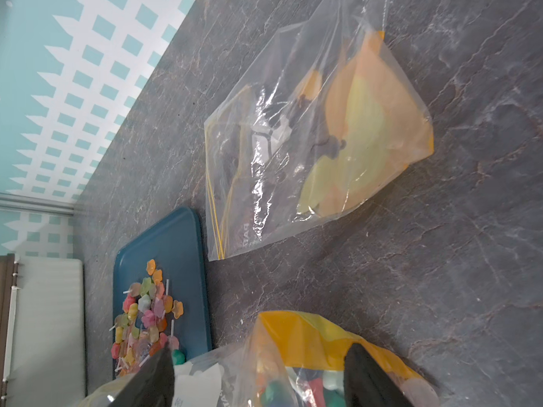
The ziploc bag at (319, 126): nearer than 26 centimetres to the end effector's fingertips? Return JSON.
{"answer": true}
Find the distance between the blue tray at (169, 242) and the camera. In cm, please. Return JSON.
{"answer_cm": 38.4}
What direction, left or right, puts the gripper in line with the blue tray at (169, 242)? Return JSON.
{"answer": "left"}
